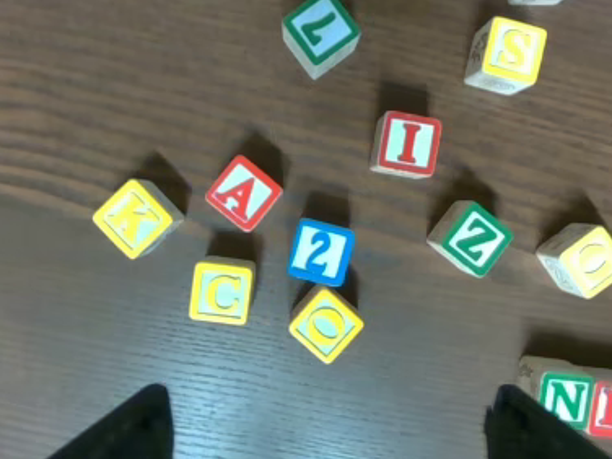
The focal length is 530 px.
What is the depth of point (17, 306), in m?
0.30
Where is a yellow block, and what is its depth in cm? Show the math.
Pixel: (327, 324)
Edges: (302, 303), (348, 344)
Span in pixels = √((348 - 302)² + (344 - 303)²) = 62 px
True span ≈ 3.3 cm
Depth = focal length × true span / span in pixels = 530 × 3.3 / 62 = 28.2 cm
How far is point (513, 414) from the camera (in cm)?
8.4
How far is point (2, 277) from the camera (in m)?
0.29
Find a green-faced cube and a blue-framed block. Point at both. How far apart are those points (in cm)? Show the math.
Green-faced cube: at (319, 30), depth ≈ 26.8 cm
Blue-framed block: at (301, 274), depth ≈ 27.4 cm
Gap across the image ≈ 12.5 cm
Depth gap = 27.4 - 26.8 = 0.6 cm
Distance = √(gap across the image² + depth gap²) = √(12.5² + 0.6²) = 12.5 cm
